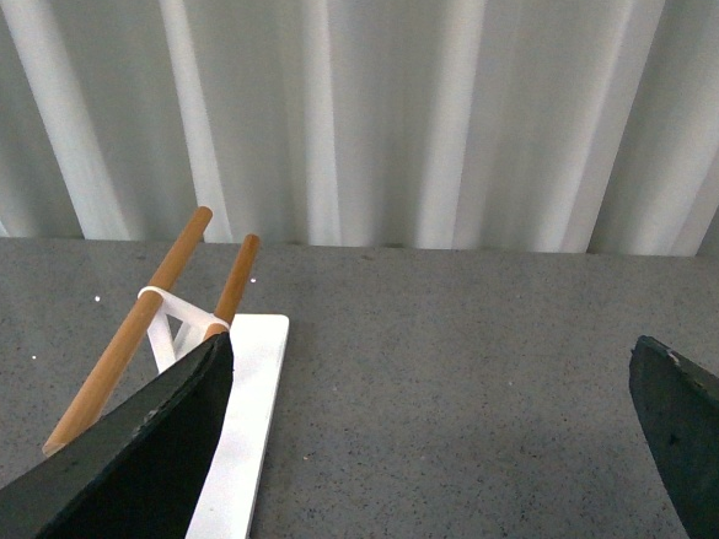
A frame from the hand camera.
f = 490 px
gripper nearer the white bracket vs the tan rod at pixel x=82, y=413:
tan rod
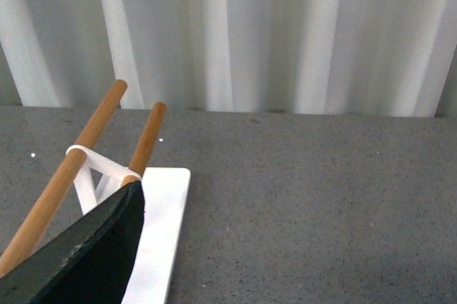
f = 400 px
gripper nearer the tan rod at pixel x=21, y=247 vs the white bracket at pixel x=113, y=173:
tan rod
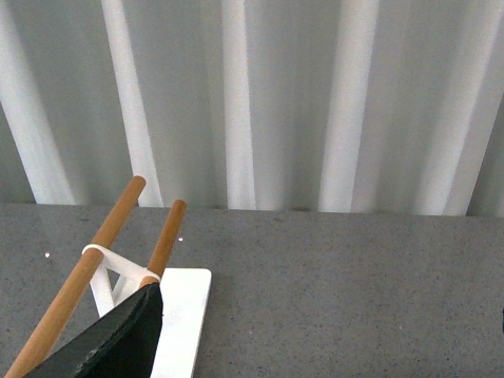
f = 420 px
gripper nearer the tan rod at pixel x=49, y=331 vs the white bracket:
tan rod
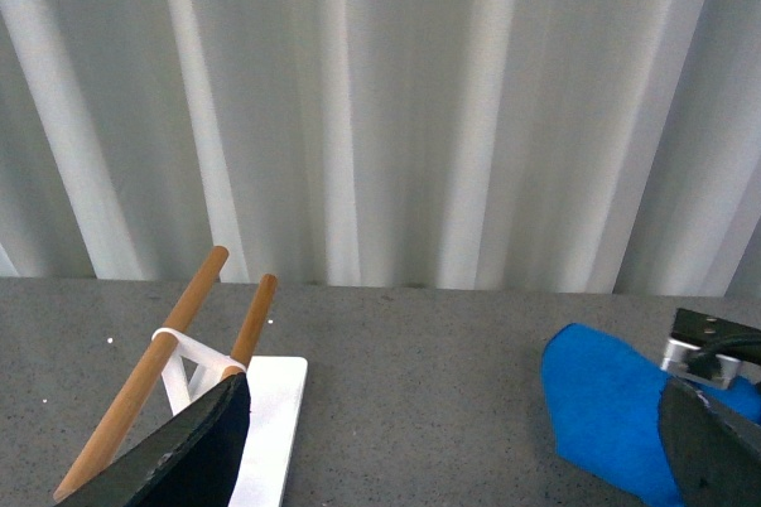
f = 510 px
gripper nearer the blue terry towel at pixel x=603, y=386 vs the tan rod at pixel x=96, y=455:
tan rod
